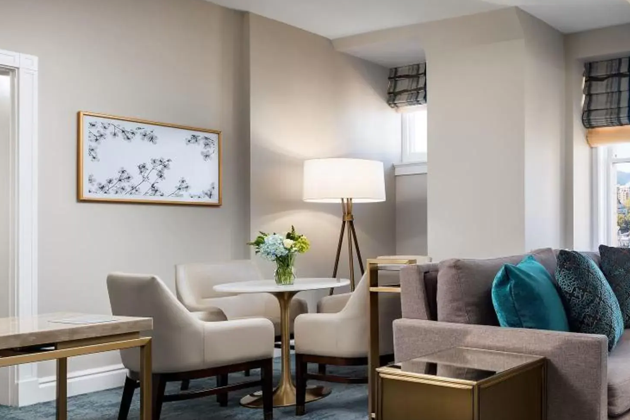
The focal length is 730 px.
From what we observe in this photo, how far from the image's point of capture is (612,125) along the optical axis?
5.56 m

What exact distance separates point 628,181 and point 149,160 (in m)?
3.67

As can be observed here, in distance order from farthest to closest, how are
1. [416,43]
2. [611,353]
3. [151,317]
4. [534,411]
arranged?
[416,43]
[151,317]
[611,353]
[534,411]

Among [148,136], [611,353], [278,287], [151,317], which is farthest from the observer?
[148,136]

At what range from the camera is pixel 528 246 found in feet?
16.8

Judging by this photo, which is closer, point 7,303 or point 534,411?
point 534,411

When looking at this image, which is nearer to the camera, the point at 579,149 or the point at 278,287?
the point at 278,287

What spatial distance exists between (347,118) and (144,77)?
191 centimetres

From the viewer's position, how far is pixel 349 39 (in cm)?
609

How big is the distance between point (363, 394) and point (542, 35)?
9.97ft

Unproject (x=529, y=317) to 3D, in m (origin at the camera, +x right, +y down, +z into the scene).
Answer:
(0.77, 0.39, 2.51)

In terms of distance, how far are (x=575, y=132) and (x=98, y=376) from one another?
12.9ft

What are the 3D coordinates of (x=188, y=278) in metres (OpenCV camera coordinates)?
(-0.75, 0.42, 4.60)

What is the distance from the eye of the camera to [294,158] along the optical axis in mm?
5772

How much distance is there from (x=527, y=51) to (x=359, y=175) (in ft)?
5.03

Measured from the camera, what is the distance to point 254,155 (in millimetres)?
5480

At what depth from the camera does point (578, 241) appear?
5.59 m

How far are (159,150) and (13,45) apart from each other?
1051 mm

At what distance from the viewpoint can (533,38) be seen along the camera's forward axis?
5234 mm

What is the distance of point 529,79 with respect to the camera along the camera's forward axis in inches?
203

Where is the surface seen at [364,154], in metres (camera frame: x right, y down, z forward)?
(0.45, -0.49, 6.40)

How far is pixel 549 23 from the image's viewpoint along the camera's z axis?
17.8 ft

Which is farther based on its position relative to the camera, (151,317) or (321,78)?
(321,78)
